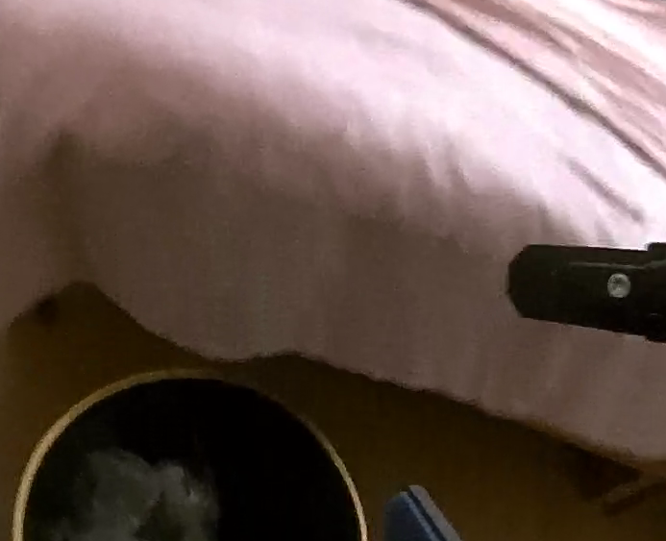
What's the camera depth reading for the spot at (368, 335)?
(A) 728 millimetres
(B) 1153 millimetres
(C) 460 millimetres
(C)
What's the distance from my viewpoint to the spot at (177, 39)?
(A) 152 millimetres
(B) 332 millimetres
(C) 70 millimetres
(B)
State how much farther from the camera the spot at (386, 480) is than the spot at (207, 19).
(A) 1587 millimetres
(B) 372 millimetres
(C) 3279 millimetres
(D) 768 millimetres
(B)
